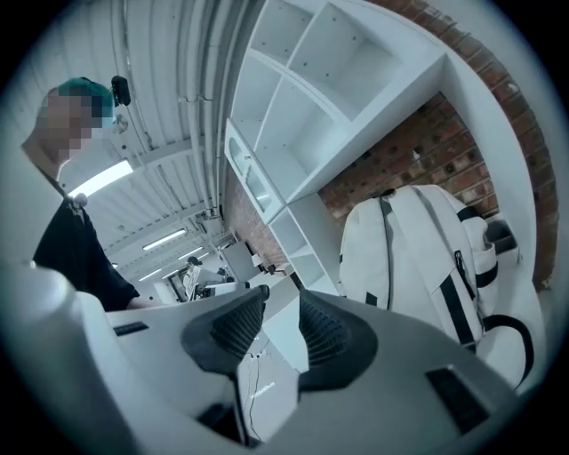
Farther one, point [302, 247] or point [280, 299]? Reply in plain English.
It's point [280, 299].
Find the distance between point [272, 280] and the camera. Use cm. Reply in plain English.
About 155.0 cm from the camera.
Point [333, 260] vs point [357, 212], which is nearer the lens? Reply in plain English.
Going with point [357, 212].
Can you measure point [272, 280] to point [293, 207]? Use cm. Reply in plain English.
About 119.9 cm.
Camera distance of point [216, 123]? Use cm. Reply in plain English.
123.8 cm, roughly.
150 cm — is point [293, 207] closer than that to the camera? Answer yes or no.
yes
